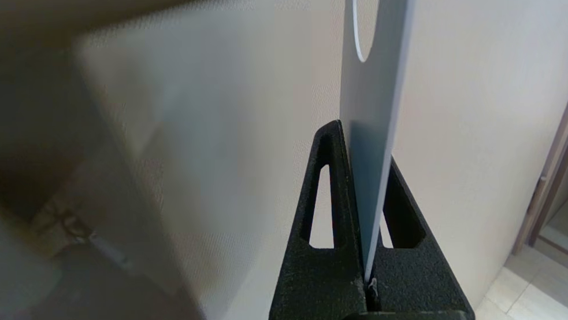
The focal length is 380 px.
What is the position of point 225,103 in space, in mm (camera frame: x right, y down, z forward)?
(-29, -29, 191)

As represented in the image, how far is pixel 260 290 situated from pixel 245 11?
201 millimetres

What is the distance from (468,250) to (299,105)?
0.601 meters

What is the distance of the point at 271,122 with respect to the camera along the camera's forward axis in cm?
22.1

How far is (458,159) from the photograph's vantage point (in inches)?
18.10

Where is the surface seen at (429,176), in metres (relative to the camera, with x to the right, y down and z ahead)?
(0.165, 0.018, 0.417)

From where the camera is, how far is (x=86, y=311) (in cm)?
17.7

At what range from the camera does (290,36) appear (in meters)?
0.202

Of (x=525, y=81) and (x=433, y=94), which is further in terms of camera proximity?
(x=525, y=81)

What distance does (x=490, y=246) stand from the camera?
81.6 cm

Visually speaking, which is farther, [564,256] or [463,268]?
[564,256]

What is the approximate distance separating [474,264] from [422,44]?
0.644m

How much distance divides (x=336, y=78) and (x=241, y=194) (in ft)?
0.315

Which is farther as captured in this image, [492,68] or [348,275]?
[492,68]

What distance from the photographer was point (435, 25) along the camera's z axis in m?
0.303

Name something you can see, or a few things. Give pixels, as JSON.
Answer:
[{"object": "sign", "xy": [374, 81]}]

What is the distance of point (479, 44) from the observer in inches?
14.62

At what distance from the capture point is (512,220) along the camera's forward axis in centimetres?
87.9
